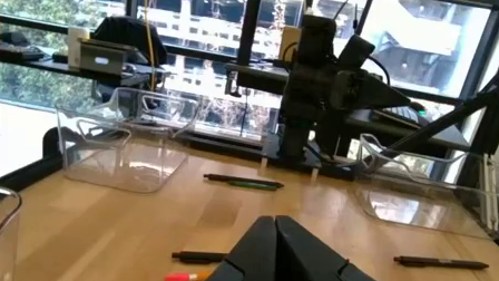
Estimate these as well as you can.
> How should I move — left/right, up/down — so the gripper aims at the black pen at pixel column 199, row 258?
Left 62 millimetres / down 188 millimetres.
